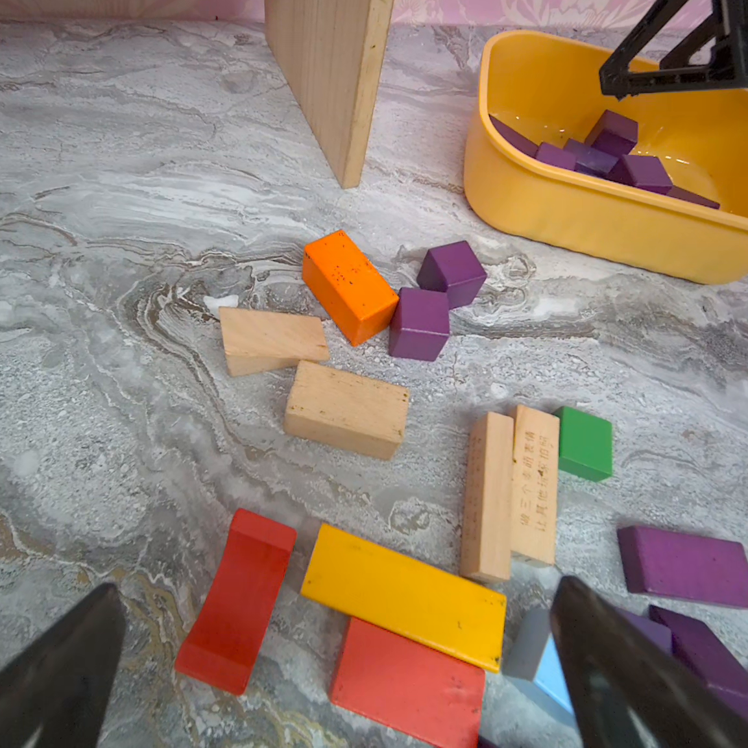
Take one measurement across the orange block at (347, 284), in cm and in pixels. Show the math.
True size ≈ 3.8 cm
Opposite edges: (322, 304), (373, 266)
Size in the image = √((373 - 322)² + (304 - 266)²) = 64 px
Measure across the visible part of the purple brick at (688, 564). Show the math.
True size ≈ 3.0 cm
Opposite edges: (684, 599), (693, 535)
Size in the image = √((693 - 684)² + (599 - 535)²) = 65 px
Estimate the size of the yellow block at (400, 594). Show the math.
True size ≈ 9.0 cm
Opposite edges: (311, 559), (502, 635)
Size in the image = √((502 - 311)² + (635 - 559)²) = 206 px
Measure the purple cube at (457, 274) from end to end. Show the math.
True size ≈ 4.0 cm
Opposite edges: (426, 253), (480, 289)
Size in the image = √((480 - 426)² + (289 - 253)²) = 65 px
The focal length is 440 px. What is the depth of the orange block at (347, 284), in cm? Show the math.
Distance from the camera = focal length · true size / size in the image = 440 · 3.8 / 64 = 26.1 cm
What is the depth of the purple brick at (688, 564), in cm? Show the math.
Distance from the camera = focal length · true size / size in the image = 440 · 3.0 / 65 = 20.3 cm
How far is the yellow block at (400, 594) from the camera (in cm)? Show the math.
Distance from the camera = focal length · true size / size in the image = 440 · 9.0 / 206 = 19.2 cm
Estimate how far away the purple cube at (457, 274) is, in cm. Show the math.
Distance from the camera = focal length · true size / size in the image = 440 · 4.0 / 65 = 27.1 cm
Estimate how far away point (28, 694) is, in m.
0.067
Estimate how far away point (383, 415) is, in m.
0.219
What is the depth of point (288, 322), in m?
0.259
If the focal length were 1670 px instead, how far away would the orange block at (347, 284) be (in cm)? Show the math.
Distance from the camera = focal length · true size / size in the image = 1670 · 3.8 / 64 = 99.2 cm
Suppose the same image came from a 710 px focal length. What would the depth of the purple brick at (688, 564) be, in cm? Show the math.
Distance from the camera = focal length · true size / size in the image = 710 · 3.0 / 65 = 32.8 cm
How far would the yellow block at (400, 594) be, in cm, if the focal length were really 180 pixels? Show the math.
Distance from the camera = focal length · true size / size in the image = 180 · 9.0 / 206 = 7.9 cm
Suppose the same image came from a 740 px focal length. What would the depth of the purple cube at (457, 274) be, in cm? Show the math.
Distance from the camera = focal length · true size / size in the image = 740 · 4.0 / 65 = 45.5 cm
